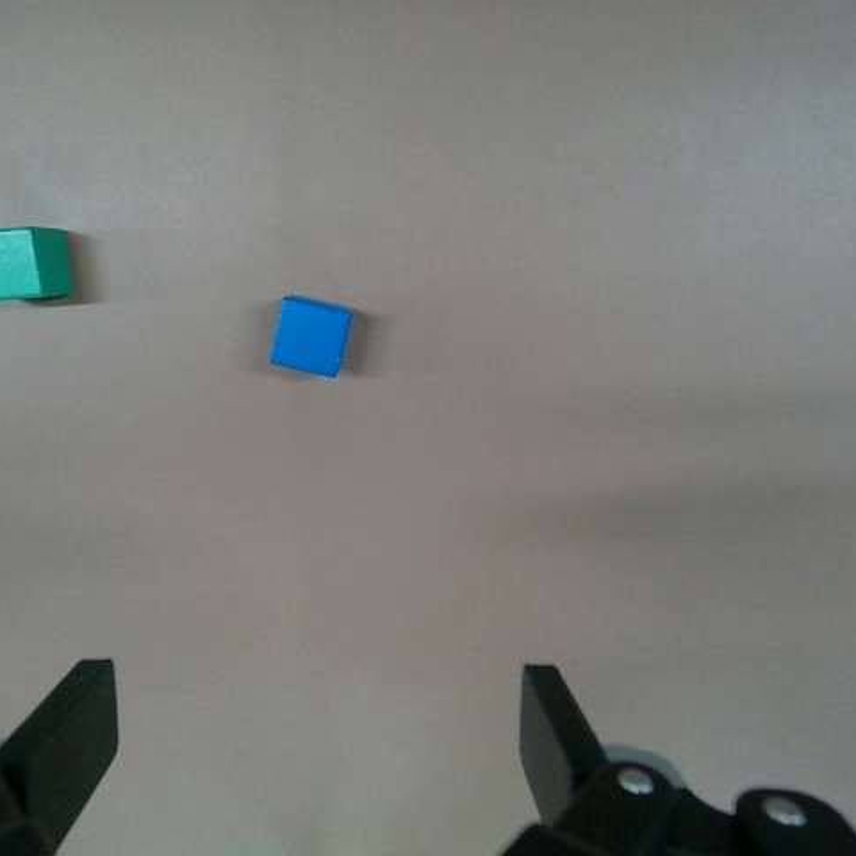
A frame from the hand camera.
Does a rightward nudge carry the green cube at pixel column 20, row 263 toward the centre or away from the centre of the image? Answer: toward the centre
Gripper's leading side when heading for the green cube at pixel column 20, row 263, camera view: left or right? Answer: left
